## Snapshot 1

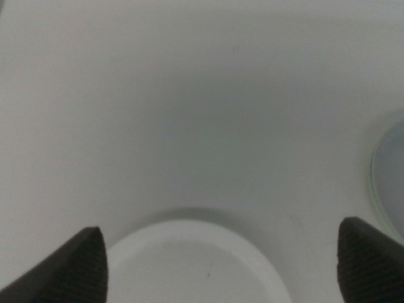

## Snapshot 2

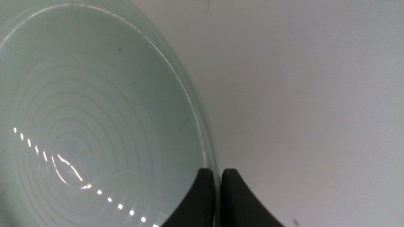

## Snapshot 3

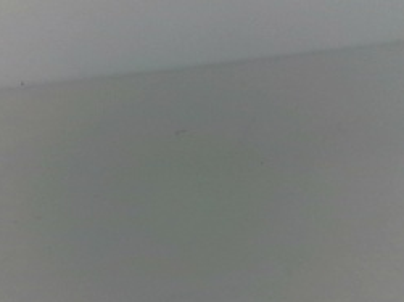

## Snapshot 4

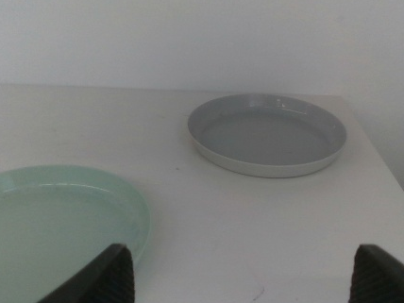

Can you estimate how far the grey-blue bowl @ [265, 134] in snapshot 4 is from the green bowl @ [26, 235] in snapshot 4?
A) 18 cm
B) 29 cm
B)
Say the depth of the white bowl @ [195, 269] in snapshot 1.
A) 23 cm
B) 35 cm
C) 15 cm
B)
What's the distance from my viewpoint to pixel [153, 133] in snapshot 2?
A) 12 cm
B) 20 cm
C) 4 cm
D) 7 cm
B)
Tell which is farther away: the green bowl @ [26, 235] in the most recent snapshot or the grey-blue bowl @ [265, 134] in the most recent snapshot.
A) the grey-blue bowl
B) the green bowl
A)
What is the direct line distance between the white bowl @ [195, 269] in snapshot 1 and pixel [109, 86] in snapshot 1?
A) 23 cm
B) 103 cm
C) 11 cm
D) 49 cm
A)
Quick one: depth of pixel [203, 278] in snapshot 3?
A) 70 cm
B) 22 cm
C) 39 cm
C)
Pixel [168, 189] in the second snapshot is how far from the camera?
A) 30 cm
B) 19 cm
B)
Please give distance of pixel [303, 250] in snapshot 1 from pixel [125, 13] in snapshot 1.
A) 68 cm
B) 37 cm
B)
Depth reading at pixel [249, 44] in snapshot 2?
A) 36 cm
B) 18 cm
B)
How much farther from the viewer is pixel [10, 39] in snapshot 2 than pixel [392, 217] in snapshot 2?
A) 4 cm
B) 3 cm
B)
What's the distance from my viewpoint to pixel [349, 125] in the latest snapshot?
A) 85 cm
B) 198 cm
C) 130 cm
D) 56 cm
D)
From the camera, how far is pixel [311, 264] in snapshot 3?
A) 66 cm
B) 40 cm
B)
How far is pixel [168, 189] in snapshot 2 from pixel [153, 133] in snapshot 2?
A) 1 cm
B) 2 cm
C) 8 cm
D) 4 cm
D)
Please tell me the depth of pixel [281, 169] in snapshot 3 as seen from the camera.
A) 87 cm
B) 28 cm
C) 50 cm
C)
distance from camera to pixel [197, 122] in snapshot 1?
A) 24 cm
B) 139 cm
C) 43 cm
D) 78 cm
C)
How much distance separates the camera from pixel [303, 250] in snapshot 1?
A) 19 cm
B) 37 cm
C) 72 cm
B)
